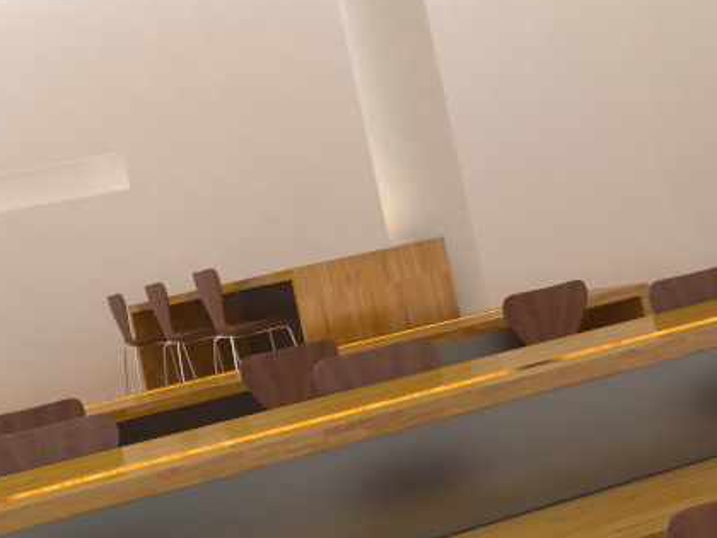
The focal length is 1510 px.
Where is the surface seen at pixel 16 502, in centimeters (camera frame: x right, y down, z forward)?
(-72, 49, 316)

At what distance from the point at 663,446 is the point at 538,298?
2.32 m

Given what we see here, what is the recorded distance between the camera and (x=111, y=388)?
1006cm

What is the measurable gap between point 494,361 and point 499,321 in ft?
6.81

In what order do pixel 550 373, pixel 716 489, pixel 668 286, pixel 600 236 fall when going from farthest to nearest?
pixel 600 236
pixel 668 286
pixel 550 373
pixel 716 489

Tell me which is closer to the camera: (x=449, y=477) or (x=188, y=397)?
(x=449, y=477)

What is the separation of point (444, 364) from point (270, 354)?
1559 mm

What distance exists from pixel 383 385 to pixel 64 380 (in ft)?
20.2

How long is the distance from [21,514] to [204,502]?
390 millimetres

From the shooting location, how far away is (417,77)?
749 cm

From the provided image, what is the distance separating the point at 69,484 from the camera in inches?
133

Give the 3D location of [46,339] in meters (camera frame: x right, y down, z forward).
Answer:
(-2.04, 0.46, 9.93)

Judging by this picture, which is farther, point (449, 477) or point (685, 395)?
point (685, 395)

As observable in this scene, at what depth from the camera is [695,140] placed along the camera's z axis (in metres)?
8.06

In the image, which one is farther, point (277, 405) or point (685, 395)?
point (277, 405)

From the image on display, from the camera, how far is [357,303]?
22.4 ft

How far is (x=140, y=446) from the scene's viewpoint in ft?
12.6

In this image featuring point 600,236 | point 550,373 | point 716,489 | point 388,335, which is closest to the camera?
point 716,489

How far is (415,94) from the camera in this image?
7.48 metres

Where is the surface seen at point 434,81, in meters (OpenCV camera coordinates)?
(0.38, -0.94, 7.55)

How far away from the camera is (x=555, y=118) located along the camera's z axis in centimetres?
933

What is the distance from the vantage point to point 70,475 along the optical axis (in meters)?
3.49

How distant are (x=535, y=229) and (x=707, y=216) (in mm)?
1884
